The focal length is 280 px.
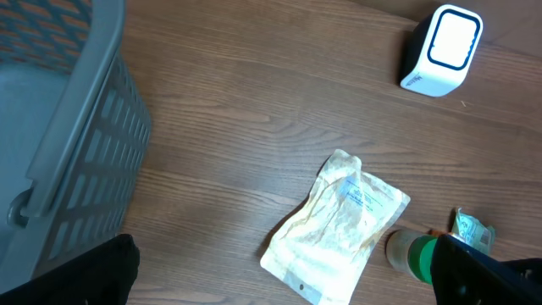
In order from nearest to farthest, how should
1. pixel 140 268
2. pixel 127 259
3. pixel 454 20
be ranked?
pixel 127 259 < pixel 140 268 < pixel 454 20

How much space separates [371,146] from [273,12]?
11.44 inches

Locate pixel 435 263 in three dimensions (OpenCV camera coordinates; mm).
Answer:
(47, 32, 78)

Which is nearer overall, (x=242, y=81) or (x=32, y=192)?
(x=32, y=192)

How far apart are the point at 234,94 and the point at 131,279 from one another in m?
0.39

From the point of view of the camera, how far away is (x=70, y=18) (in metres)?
0.25

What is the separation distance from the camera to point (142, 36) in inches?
17.46

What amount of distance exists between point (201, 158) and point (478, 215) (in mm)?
495

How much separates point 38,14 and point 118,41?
0.16 metres

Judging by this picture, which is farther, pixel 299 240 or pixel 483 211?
pixel 483 211

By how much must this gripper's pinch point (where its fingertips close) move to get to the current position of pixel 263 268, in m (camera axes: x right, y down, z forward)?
(-0.012, 0.142, 0.326)

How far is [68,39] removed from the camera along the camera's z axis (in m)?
0.29

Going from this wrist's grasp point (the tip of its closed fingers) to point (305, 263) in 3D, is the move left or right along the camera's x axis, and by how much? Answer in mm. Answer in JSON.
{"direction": "right", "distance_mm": 50}

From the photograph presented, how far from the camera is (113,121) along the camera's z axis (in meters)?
0.25

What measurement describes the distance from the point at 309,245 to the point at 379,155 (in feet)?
0.65

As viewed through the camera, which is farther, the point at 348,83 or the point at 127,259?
the point at 348,83

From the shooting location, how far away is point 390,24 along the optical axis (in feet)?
1.69

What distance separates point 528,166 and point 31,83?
84.9 cm

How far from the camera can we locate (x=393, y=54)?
1.662 feet

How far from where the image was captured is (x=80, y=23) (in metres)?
0.25

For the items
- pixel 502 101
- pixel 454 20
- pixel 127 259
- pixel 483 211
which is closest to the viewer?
pixel 127 259

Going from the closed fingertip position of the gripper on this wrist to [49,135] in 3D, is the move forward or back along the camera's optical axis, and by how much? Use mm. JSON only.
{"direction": "forward", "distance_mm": 58}

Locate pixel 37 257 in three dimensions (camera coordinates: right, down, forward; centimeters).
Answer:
(-13.8, 6.2, 16.1)

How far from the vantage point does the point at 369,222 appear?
0.42m

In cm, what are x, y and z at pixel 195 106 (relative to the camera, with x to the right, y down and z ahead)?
(-12.3, -7.6, 44.1)

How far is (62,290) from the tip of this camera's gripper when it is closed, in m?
0.06

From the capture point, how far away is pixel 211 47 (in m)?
0.46
